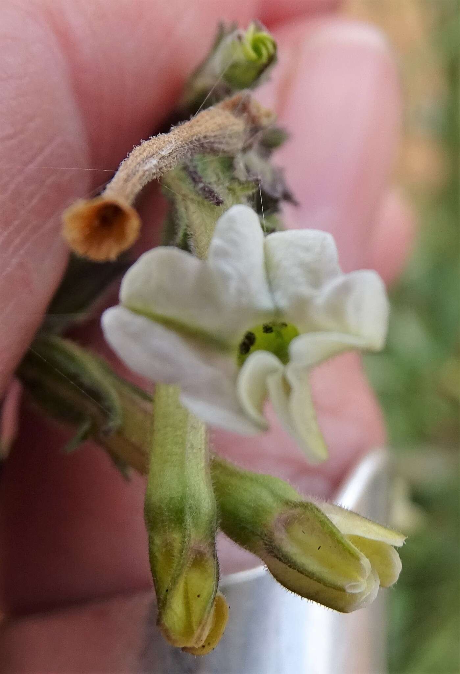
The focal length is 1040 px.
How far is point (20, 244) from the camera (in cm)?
11.1
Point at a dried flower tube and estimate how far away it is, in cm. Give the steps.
Pixel: (150, 164)
Edge pixels: (69, 243), (253, 100)
Size in pixels = √((253 − 69)² + (243 − 100)²) = 233 px
Real size ≈ 1.9 cm
Depth = focal length × real size ÷ size in pixels = 1040 × 1.9 ÷ 233 = 8.5 cm
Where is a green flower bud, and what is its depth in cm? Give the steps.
Pixel: (182, 526)
Edge pixels: (170, 387), (192, 648)
Size in pixels = √((192 − 170)² + (648 − 387)²) = 262 px
Real size ≈ 2.3 cm
Depth = focal length × real size ÷ size in pixels = 1040 × 2.3 ÷ 262 = 9.1 cm
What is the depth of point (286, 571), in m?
0.092
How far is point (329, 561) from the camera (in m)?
0.090
